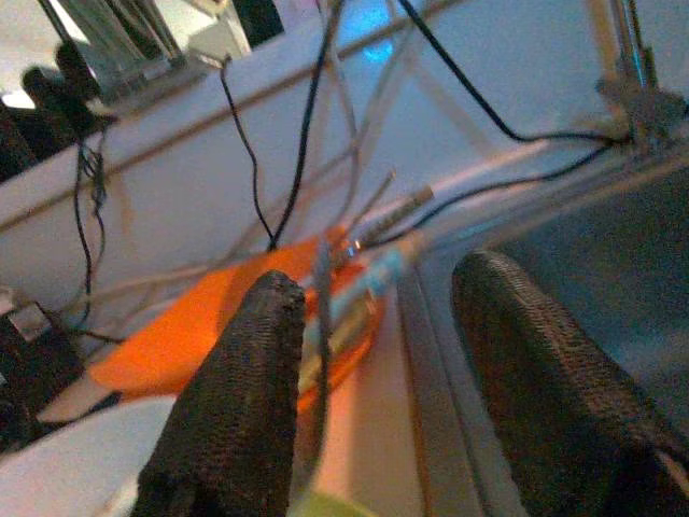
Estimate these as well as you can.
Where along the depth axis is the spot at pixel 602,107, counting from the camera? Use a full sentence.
The distance between the lens and the spot at pixel 602,107 is 40.9cm.

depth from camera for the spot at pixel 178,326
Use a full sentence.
The range from the camera to the spot at pixel 178,326 is 36.7cm.

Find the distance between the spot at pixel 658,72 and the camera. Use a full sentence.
The estimated depth of the spot at pixel 658,72 from the camera is 39.6cm.

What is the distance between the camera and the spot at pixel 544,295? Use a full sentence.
The spot at pixel 544,295 lies at roughly 7.8cm from the camera.

